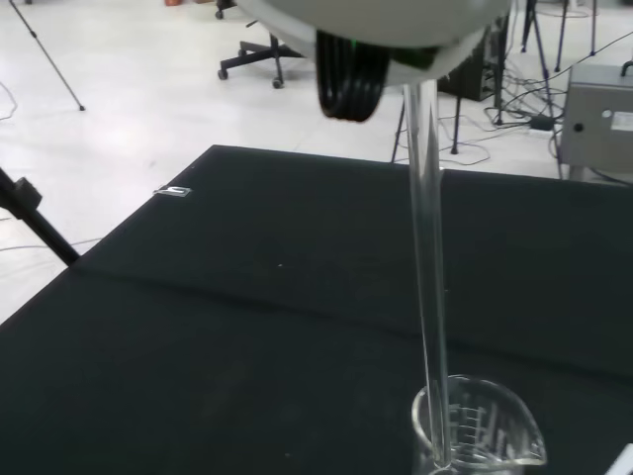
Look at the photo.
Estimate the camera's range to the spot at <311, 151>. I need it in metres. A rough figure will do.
2.6 metres.
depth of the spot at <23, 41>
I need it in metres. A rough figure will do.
4.3 metres.
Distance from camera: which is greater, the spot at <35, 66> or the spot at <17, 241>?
The spot at <35, 66>.
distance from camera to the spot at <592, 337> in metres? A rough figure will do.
0.5 metres.
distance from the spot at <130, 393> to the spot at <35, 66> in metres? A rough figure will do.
3.9 metres.
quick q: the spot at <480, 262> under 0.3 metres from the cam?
No.
